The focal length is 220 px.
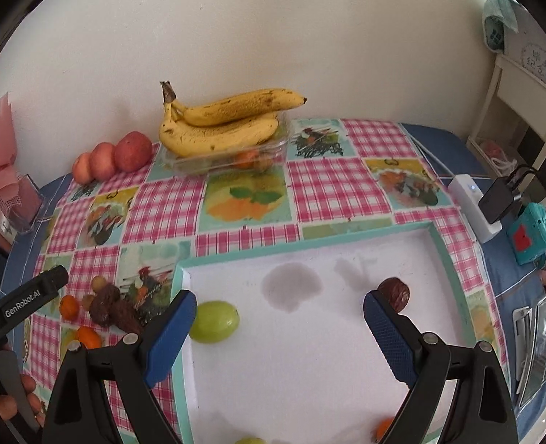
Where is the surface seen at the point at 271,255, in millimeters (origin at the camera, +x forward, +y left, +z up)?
(220, 2, -33)

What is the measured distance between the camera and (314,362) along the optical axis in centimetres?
17.0

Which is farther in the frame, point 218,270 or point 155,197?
point 155,197

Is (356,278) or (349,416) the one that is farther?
(356,278)

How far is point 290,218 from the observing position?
0.845 ft

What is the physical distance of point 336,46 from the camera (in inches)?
11.23

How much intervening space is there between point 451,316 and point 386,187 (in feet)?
0.618

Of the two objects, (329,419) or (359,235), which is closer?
(329,419)

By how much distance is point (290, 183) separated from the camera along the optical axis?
29.5 cm

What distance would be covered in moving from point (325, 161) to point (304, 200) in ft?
0.318

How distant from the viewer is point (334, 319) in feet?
0.626

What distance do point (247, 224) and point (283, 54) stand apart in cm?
29.6

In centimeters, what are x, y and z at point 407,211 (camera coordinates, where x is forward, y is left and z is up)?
(25.0, -17.3, 1.6)

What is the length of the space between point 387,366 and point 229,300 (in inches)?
6.73

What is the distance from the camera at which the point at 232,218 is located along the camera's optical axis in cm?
26.4

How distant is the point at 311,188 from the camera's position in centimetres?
28.4

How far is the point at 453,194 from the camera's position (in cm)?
26.7

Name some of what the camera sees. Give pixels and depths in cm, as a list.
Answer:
- green fruit [214, 320]: 16.8 cm
- white tray [457, 272]: 17.1 cm
